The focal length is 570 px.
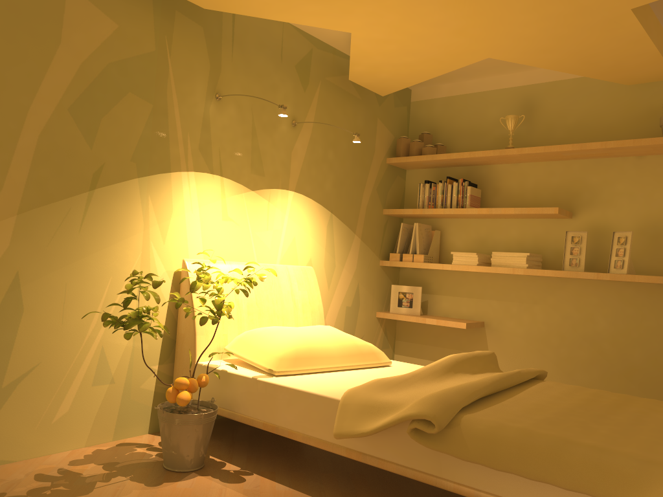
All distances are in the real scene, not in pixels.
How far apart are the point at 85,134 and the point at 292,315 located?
5.00 feet

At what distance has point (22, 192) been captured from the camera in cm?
238

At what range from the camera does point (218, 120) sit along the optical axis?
125 inches

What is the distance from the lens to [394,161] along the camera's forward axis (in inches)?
175

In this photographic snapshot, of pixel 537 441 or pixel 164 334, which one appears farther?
pixel 164 334

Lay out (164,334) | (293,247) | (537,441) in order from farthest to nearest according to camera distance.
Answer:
(293,247) > (164,334) > (537,441)

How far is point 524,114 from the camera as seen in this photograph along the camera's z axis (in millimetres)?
4125

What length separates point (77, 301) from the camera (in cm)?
258

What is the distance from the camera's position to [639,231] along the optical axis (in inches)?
142

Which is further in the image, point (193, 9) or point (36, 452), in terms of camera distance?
point (193, 9)

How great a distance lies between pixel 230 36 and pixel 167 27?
0.42 meters

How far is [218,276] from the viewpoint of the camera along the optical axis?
2.75 metres

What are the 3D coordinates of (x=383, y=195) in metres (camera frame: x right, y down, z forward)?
(0.41, -0.41, 4.47)

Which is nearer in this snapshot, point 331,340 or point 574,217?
point 331,340

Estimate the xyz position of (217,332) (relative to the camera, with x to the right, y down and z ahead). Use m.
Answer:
(-0.59, 0.43, 2.97)

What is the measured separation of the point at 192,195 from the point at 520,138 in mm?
2411

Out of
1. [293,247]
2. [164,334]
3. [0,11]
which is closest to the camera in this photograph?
[0,11]

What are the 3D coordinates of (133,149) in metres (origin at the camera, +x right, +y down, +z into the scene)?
(-0.96, -0.48, 2.77)

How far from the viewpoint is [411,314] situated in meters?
4.37

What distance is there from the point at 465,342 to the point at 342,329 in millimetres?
941

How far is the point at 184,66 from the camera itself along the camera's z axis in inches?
117

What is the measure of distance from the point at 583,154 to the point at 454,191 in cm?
89

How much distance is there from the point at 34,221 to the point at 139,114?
0.73 meters
